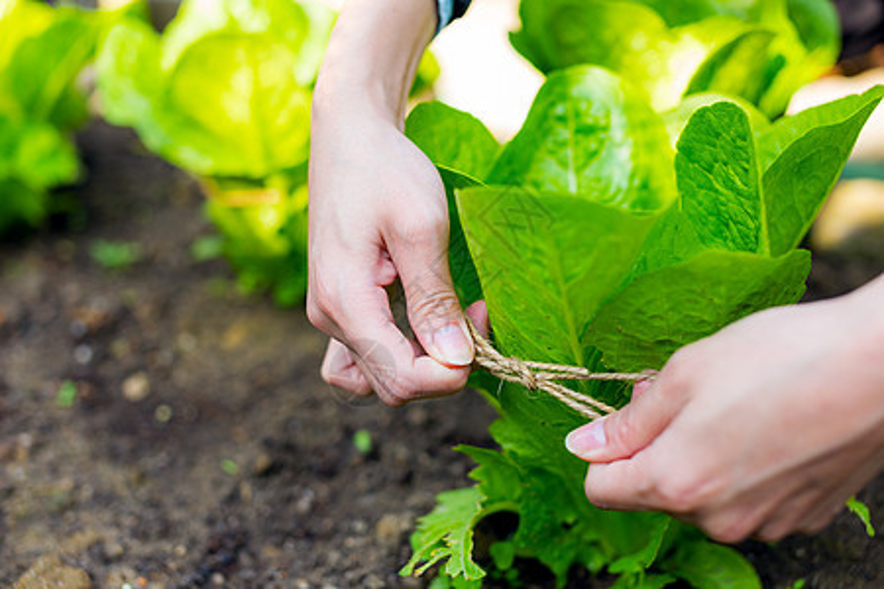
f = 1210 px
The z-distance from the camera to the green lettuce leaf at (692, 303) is 24.5 in.
